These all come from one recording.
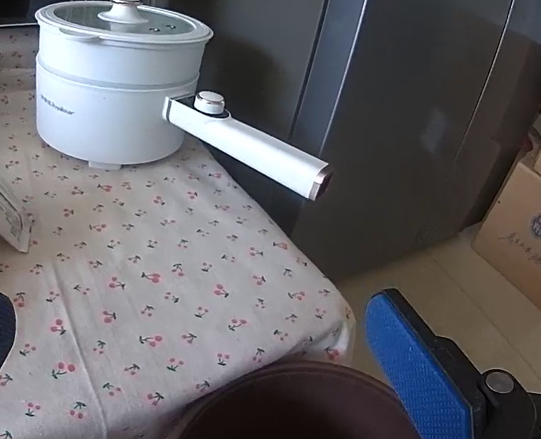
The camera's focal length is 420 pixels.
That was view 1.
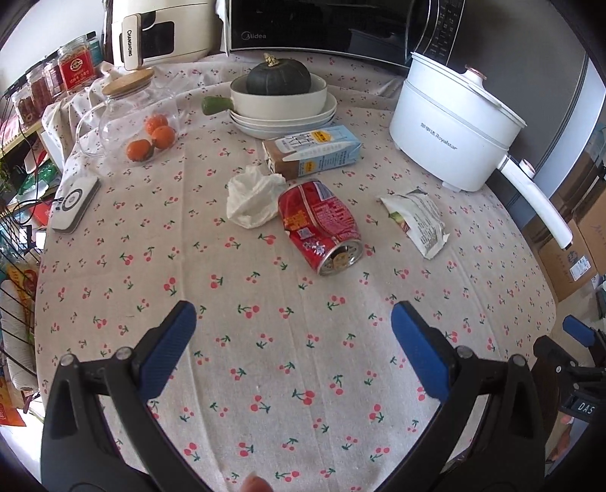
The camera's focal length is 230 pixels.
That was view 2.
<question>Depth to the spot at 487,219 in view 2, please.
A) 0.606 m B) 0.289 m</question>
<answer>B) 0.289 m</answer>
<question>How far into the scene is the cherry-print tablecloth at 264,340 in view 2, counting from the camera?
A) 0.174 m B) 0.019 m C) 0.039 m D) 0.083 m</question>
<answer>A) 0.174 m</answer>
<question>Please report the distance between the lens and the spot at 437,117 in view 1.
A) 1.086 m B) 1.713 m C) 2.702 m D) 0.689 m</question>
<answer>D) 0.689 m</answer>
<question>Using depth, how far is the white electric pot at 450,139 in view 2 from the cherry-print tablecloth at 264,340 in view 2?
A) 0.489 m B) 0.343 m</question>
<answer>B) 0.343 m</answer>
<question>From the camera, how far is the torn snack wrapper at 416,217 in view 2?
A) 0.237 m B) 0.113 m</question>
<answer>A) 0.237 m</answer>
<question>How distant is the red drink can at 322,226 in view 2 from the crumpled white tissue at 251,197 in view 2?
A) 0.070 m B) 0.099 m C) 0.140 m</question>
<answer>A) 0.070 m</answer>
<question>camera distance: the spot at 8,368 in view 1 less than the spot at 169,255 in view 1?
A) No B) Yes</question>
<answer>B) Yes</answer>
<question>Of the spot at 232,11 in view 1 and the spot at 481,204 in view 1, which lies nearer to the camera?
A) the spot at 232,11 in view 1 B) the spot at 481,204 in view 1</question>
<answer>A) the spot at 232,11 in view 1</answer>
